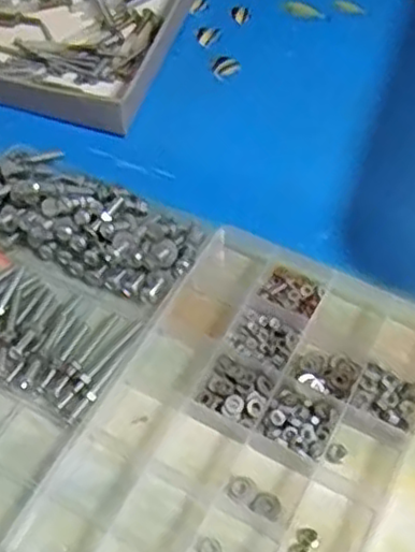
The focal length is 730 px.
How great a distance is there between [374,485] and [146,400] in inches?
4.33

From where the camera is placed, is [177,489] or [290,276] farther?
[290,276]

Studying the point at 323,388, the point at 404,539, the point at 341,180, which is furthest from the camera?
the point at 341,180

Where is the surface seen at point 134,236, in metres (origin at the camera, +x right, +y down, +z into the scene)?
(-0.036, -0.019, 0.363)

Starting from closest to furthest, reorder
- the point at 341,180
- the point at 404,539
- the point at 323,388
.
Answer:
the point at 404,539 → the point at 323,388 → the point at 341,180

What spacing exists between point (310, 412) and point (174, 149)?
0.602 ft

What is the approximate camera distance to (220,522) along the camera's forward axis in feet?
1.035

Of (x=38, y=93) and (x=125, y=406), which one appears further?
(x=38, y=93)

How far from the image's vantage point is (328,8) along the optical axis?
1.604 ft

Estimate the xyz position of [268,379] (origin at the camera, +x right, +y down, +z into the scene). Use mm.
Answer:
(28, 48, 338)

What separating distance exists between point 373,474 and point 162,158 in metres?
0.215

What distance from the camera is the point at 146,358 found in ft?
1.169

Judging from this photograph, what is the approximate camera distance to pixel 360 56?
46.7 cm

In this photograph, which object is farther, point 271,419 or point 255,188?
point 255,188

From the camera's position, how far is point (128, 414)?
1.114 feet

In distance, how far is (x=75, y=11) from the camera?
477 mm

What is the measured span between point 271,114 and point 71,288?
0.542ft

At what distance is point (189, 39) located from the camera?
0.470m

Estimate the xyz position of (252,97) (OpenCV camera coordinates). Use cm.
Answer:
(2.8, -11.0, 45.2)

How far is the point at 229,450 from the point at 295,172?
0.564 ft

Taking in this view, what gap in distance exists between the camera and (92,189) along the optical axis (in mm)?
396

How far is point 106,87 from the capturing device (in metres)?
0.449

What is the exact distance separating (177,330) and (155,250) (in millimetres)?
42
